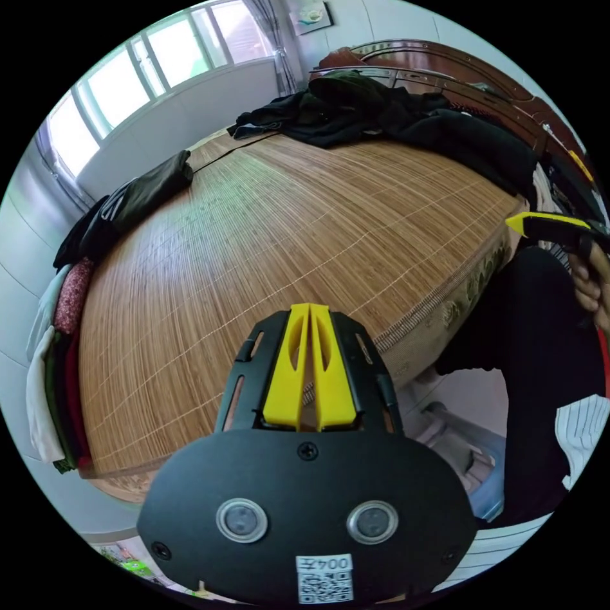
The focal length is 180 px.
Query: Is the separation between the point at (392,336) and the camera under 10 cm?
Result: no
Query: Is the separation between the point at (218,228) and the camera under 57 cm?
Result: yes
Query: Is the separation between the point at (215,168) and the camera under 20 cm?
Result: no
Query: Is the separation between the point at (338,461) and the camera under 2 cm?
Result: no
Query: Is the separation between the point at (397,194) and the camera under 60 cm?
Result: yes
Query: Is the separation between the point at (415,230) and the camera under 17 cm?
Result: no
